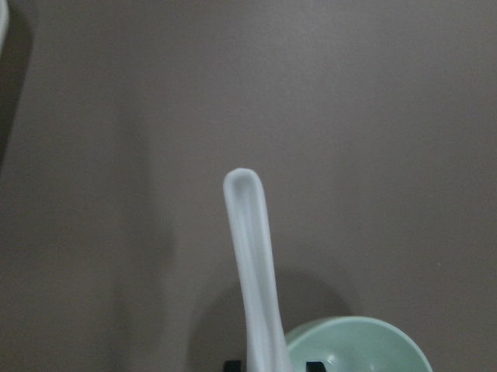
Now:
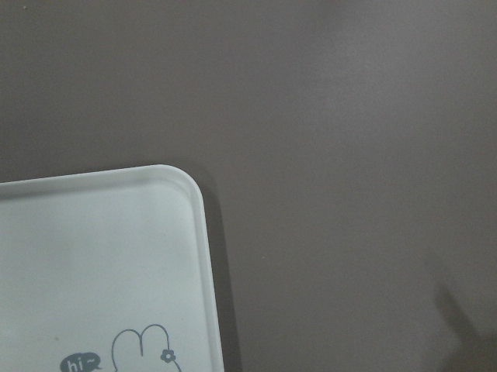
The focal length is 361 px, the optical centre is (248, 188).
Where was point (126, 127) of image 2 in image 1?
out of view
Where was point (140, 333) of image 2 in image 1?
out of view
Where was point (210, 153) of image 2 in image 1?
out of view
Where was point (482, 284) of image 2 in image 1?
[302, 220]
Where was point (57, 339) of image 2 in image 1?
out of view
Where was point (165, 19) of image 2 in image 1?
out of view
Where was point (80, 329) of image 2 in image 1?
out of view
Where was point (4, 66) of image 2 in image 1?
out of view
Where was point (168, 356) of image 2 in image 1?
out of view
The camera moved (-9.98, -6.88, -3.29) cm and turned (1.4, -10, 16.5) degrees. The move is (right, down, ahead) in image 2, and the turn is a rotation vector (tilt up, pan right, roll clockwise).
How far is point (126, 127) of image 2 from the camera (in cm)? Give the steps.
Same point in image 1: out of view, so can't triangulate
Estimated depth ≈ 30.4 cm
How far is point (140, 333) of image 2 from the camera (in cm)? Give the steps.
Same point in image 1: out of view, so can't triangulate
Estimated depth ≈ 26.9 cm
